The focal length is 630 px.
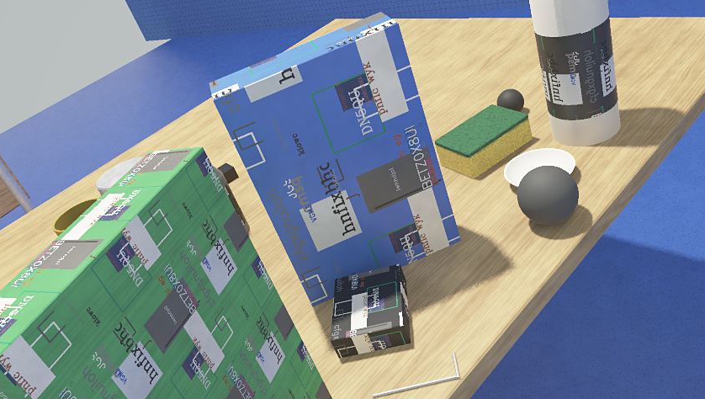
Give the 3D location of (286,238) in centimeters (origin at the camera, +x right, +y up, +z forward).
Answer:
(-7.1, -4.2, 67.8)

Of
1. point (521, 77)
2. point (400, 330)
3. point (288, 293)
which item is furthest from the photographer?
point (521, 77)

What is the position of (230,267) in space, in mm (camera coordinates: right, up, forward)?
(-92, -52, 478)

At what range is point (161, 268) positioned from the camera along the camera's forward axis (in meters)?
0.41

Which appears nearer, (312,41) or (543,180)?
(312,41)

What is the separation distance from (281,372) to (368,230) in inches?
8.59

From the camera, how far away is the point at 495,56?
113.8 centimetres

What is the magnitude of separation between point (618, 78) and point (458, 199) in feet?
1.11

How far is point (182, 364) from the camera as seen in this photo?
429 mm

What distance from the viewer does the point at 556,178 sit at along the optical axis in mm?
678

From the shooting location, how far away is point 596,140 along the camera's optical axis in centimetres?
81.3

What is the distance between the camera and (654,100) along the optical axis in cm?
85.6

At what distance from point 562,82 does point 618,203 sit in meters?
0.17

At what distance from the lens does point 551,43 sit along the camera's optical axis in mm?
758

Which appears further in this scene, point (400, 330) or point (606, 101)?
point (606, 101)

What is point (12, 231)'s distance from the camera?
3.891 ft

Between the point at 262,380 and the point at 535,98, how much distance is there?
0.66m

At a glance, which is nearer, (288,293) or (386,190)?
(386,190)

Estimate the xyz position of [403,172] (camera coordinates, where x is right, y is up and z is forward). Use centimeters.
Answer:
(5.5, 3.0, 67.8)

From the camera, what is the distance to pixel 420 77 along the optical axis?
116.9cm

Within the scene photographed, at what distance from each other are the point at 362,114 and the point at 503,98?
1.198ft

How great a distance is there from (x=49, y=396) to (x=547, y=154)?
2.129 feet

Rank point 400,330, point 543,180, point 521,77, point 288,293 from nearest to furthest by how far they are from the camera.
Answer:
point 400,330 < point 543,180 < point 288,293 < point 521,77
